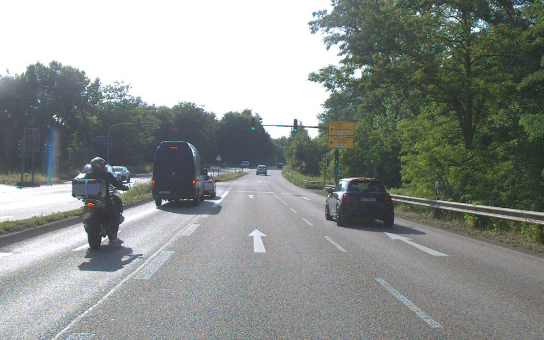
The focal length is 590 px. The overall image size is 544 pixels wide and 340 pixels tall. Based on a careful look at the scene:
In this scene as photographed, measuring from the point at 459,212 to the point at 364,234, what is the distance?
5.70m

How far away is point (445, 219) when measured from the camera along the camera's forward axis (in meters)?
20.9

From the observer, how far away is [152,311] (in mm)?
6531

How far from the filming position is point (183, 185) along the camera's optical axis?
84.9 ft

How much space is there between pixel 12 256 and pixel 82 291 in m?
4.02

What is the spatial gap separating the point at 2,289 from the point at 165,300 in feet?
7.81

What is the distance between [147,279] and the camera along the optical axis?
8468 millimetres

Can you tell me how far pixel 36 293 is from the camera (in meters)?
7.48

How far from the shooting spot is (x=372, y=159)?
74.0 m

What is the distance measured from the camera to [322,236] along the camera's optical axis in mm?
14546

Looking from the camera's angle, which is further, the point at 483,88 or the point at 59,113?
the point at 59,113

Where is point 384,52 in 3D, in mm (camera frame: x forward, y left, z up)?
(29019, -5552, 5526)

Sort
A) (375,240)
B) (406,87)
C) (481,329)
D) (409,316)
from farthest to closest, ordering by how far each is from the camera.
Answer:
(406,87) > (375,240) > (409,316) > (481,329)

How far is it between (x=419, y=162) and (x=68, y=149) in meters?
60.2

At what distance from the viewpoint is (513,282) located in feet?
28.4

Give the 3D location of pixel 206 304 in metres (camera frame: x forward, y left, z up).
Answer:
(6.97, 0.79, -1.52)

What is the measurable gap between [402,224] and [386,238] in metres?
4.73

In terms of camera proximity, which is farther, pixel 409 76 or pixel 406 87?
pixel 406 87

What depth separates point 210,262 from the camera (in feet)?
33.5

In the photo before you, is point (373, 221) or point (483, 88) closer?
point (373, 221)

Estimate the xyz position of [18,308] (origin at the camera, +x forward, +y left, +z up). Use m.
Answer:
(6.63, 2.87, -1.49)

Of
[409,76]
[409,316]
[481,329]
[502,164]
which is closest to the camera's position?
[481,329]

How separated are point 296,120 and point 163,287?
145ft
